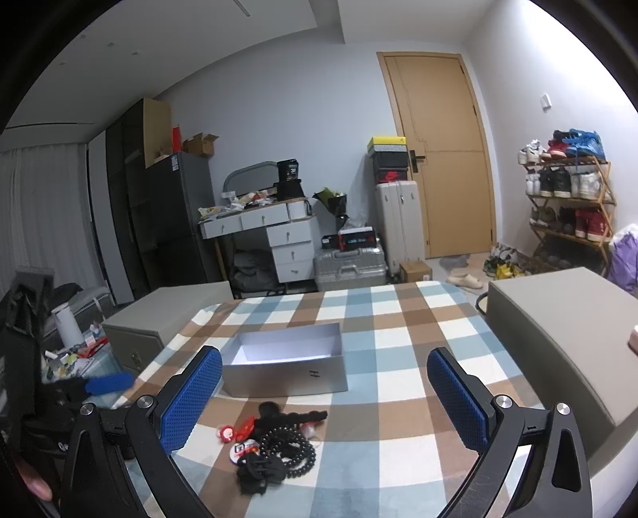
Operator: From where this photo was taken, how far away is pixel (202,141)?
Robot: About 6.4 ft.
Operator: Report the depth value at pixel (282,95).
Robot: About 6.2 ft.
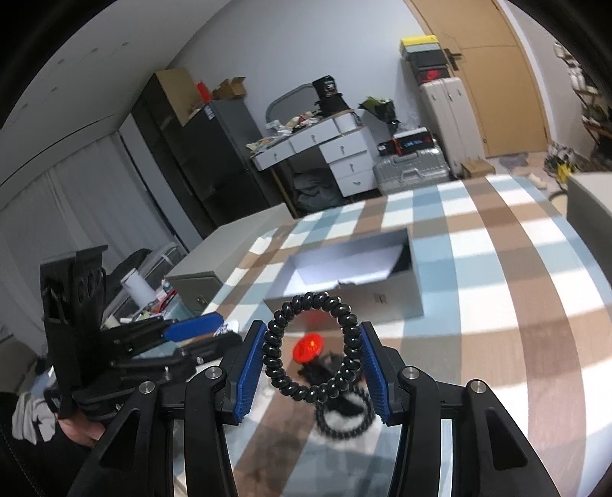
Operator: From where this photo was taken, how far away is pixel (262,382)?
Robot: About 0.9 ft.
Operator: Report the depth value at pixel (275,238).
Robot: About 2.1 ft.
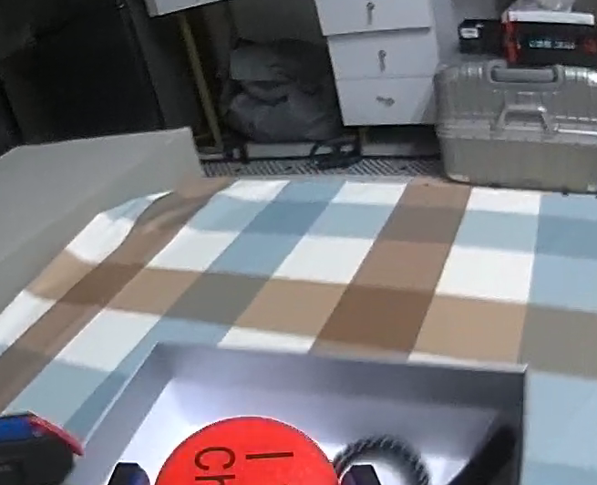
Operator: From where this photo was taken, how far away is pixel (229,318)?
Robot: About 1.3 ft.
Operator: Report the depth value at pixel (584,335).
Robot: About 1.0 ft.
